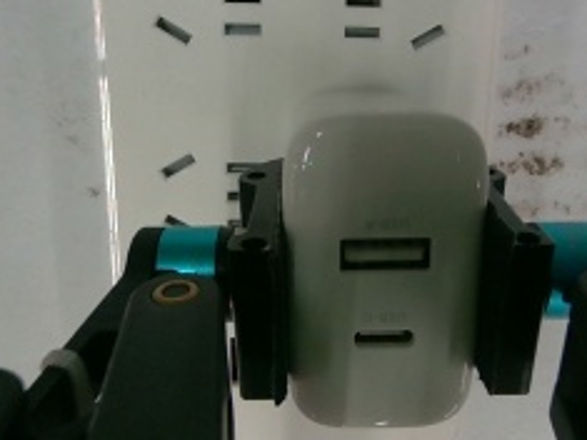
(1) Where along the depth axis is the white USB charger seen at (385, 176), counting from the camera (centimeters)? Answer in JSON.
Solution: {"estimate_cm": 8.6}
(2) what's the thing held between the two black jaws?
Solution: a white USB charger
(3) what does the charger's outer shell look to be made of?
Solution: glossy plastic
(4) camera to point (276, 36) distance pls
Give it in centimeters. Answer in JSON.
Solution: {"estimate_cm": 11.4}
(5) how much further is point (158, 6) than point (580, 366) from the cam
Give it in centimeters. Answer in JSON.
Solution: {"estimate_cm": 3.9}
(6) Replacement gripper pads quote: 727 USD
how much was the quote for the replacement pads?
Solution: 727 USD
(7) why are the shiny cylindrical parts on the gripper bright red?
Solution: They aren't red, they're teal blue.
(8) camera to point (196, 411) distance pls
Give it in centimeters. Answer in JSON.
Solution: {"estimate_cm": 5.5}
